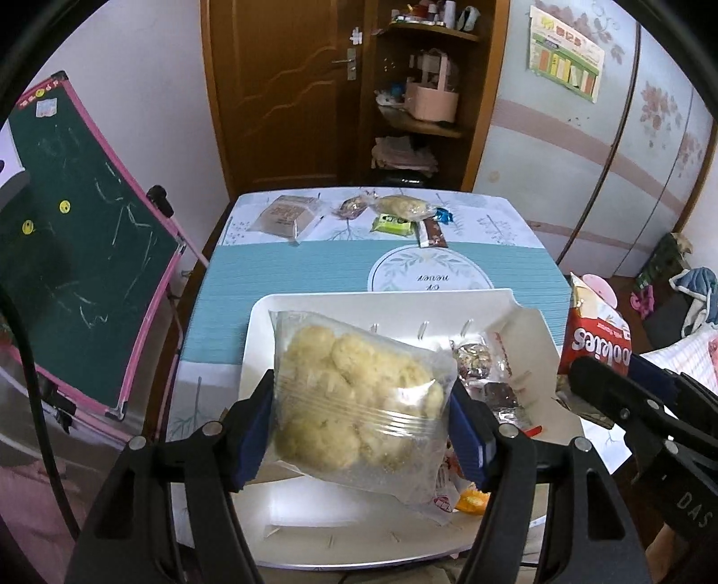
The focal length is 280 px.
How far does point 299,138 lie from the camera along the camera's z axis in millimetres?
1331

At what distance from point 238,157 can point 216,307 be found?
1.444 m

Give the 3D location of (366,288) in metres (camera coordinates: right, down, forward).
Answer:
(0.014, -0.022, 0.386)

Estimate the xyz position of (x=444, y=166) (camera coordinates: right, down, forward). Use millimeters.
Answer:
(385, -600, 1057)

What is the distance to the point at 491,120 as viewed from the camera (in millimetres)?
727

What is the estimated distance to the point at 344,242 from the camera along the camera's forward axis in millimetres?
447

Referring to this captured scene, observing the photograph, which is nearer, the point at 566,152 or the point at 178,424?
the point at 178,424

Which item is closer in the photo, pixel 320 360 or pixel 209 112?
pixel 320 360

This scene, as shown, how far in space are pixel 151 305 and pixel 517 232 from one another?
0.829m

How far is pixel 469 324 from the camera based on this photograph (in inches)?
12.29

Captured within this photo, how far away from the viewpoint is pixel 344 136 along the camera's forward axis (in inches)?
52.77

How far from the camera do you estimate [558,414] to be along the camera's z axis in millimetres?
211

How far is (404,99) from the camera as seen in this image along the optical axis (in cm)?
103.4

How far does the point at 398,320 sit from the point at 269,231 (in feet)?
0.942

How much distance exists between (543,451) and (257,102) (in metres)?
1.662

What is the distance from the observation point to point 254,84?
1033 millimetres

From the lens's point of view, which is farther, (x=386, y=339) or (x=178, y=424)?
(x=178, y=424)

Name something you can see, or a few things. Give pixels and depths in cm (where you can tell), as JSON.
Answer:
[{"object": "blue wrapped sweet", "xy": [444, 215], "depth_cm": 48.6}, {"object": "white tray", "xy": [313, 305]}, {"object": "green packet", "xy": [392, 224], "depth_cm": 45.8}, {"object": "brown flat packet", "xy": [284, 215], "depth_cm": 42.5}, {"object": "table", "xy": [286, 269], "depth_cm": 40.5}, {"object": "dark red stick packet", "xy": [433, 235], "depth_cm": 45.3}]
